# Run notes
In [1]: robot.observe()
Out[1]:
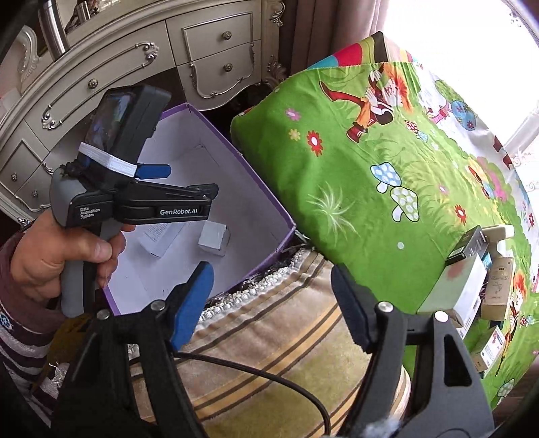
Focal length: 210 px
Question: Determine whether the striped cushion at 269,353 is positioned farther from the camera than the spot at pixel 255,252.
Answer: Nope

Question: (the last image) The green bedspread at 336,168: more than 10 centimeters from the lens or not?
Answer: Yep

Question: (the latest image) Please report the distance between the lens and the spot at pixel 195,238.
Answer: 30.1 centimeters.

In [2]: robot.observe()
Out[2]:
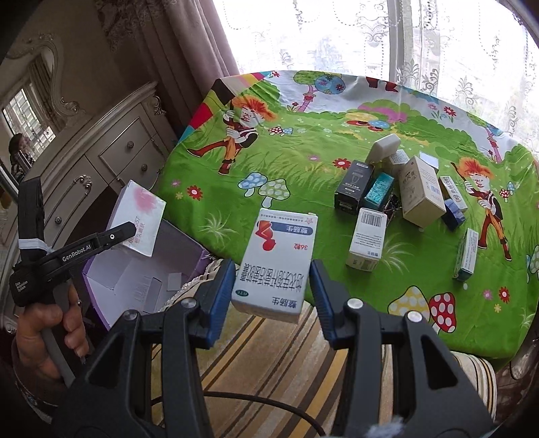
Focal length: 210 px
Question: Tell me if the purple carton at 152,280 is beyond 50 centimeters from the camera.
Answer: Nope

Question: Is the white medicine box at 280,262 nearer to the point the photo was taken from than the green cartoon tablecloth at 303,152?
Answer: Yep

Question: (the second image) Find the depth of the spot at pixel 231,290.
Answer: Depth: 10.8 centimeters.

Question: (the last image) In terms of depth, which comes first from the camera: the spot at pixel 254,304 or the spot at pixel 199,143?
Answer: That's the spot at pixel 254,304.

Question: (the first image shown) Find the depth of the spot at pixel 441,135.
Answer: Estimated at 34.1 centimeters.

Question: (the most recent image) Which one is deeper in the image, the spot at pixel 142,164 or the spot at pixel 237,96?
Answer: I think the spot at pixel 142,164.

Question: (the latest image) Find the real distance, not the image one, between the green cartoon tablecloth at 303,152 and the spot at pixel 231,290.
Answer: About 36.0 centimeters.

